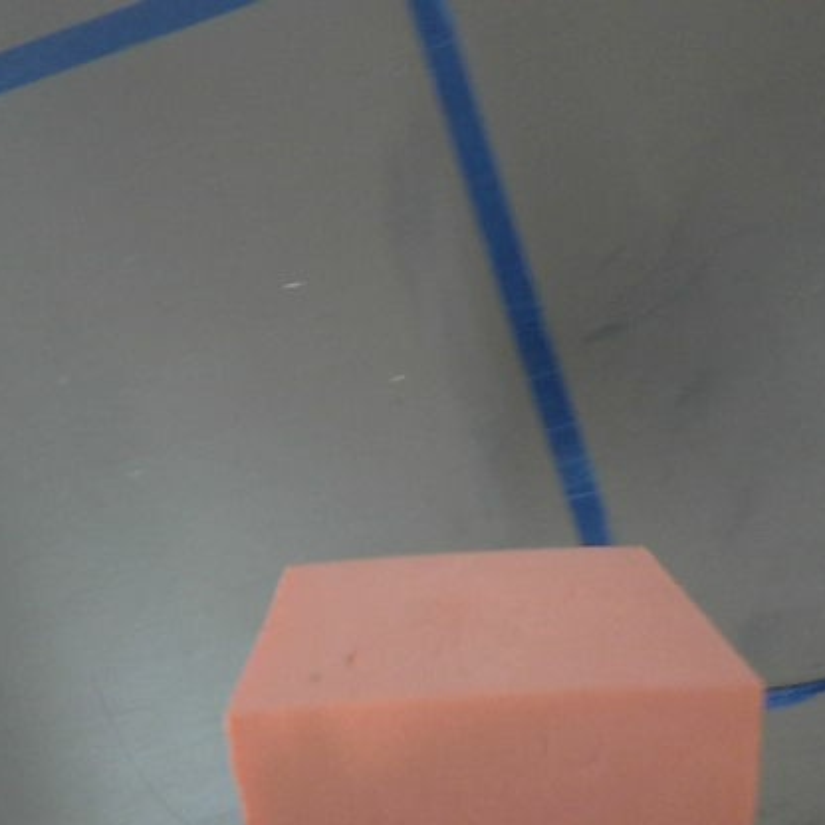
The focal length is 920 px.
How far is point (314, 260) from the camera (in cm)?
26.0
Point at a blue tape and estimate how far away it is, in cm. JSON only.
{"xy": [516, 292], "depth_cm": 26.0}
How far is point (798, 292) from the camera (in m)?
0.259
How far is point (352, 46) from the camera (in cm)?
25.0
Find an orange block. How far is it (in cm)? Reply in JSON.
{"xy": [494, 748], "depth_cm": 10.4}
